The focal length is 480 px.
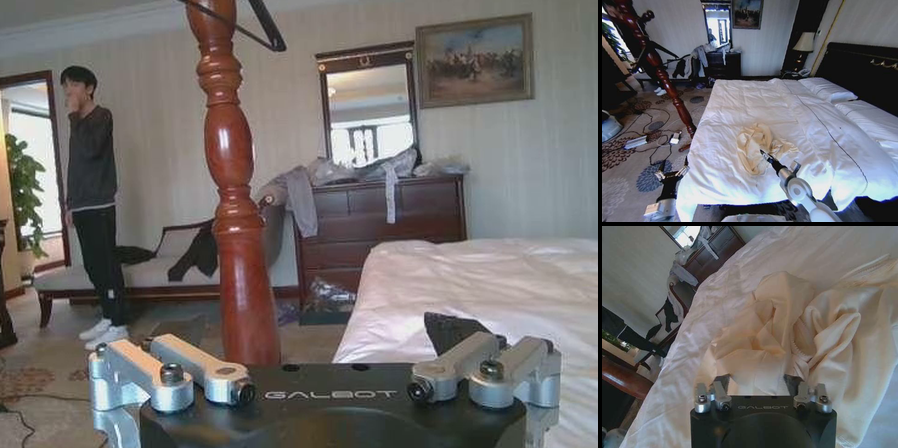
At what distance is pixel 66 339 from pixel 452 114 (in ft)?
10.419

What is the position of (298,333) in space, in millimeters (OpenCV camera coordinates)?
(-4, 662, 2921)

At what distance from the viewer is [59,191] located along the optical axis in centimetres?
425.0

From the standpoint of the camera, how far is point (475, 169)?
3616mm

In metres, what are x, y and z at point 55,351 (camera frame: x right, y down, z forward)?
(-1.494, 0.783, 2.913)

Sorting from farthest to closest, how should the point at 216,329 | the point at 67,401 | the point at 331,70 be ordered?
the point at 331,70 > the point at 216,329 > the point at 67,401

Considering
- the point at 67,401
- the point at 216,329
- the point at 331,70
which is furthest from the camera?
the point at 331,70

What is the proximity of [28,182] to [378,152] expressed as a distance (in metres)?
3.921

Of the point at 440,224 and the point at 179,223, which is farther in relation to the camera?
the point at 179,223

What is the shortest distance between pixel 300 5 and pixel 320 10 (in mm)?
162

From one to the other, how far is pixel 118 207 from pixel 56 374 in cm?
191.7

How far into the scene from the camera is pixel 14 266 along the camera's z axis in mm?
4840

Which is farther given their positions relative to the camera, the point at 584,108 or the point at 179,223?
the point at 179,223

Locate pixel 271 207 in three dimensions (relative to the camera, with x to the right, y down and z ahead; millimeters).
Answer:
(-184, -108, 3225)

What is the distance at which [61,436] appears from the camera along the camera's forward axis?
1.844 m

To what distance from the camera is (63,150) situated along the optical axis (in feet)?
13.831

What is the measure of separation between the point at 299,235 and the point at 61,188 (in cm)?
235.4

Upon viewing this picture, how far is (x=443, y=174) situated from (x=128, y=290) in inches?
90.95

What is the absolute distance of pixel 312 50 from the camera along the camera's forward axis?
374.5cm

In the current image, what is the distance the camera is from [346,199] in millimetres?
3311

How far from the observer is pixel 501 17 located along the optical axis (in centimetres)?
348.7

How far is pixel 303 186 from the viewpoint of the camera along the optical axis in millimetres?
3331
